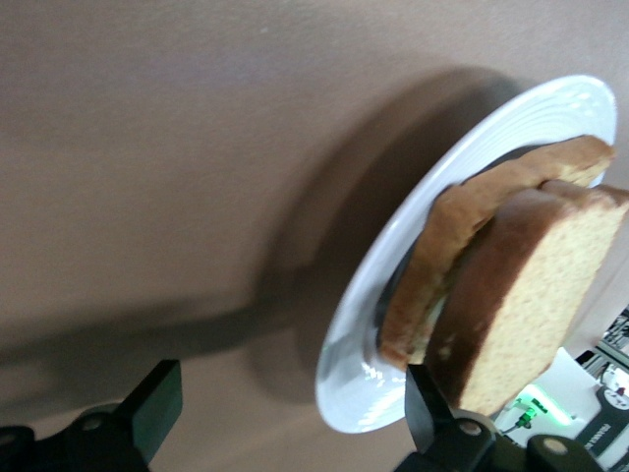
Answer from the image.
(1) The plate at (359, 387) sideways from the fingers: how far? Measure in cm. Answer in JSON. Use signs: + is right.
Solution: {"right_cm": 3}
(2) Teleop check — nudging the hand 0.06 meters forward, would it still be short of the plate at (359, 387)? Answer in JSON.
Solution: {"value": false}
